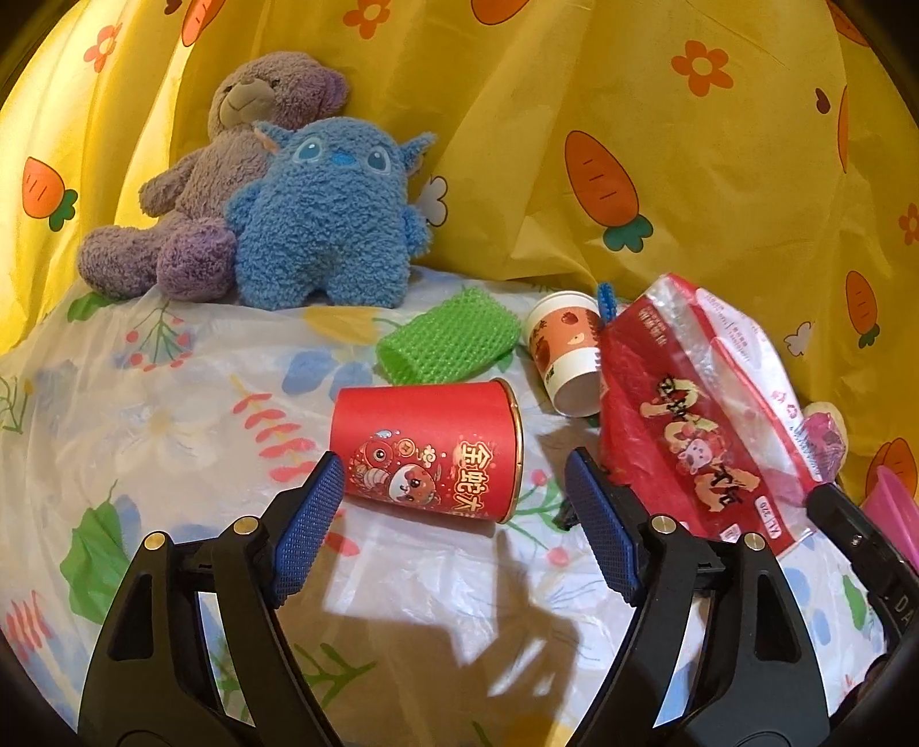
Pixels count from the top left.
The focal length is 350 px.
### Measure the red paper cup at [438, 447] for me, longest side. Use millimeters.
83

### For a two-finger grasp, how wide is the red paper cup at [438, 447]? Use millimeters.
58

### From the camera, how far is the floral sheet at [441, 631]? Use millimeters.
121

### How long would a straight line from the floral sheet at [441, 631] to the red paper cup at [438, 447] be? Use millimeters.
85

